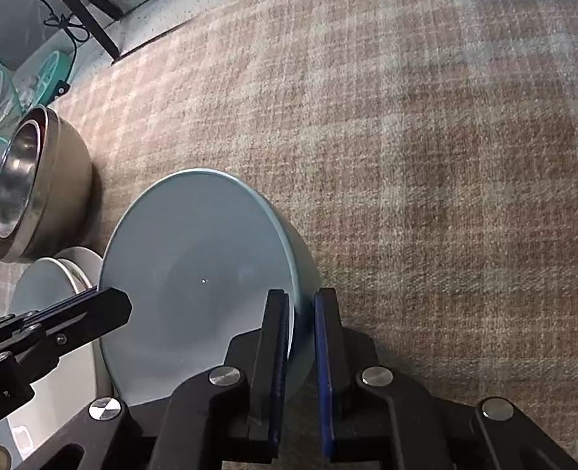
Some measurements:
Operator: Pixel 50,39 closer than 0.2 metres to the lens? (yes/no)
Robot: No.
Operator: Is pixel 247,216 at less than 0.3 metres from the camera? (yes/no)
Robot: Yes.
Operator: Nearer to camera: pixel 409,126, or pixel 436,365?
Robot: Pixel 436,365.
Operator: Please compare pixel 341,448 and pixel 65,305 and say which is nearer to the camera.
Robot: Pixel 341,448.
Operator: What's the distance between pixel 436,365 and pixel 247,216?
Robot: 0.104 metres.
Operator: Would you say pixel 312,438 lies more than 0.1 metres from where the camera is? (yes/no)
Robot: Yes.
